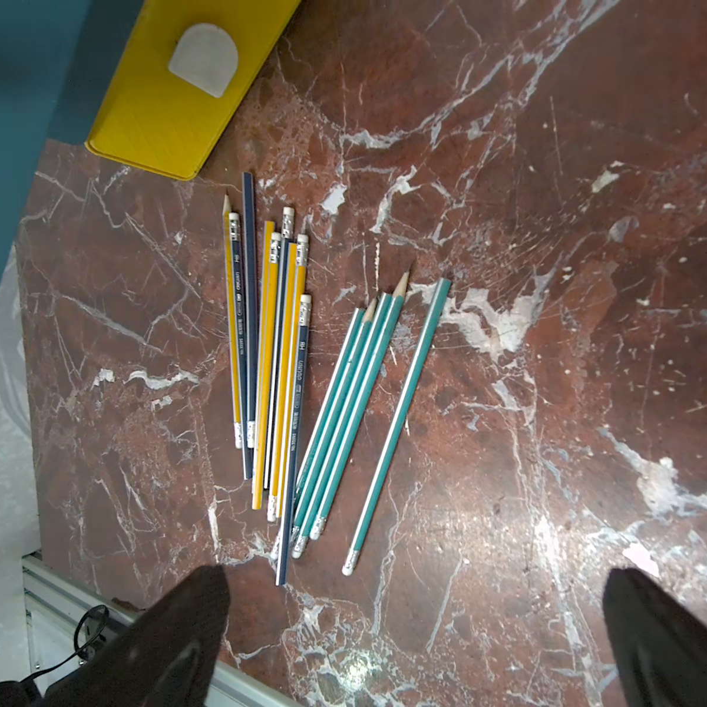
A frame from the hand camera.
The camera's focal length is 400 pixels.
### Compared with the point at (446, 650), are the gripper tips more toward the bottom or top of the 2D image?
top

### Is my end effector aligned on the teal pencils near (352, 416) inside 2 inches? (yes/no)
no

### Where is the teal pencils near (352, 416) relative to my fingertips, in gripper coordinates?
left: 1.6 inches, then down: 2.2 inches, then forward: 5.7 inches

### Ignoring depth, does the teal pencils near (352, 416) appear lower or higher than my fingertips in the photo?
higher

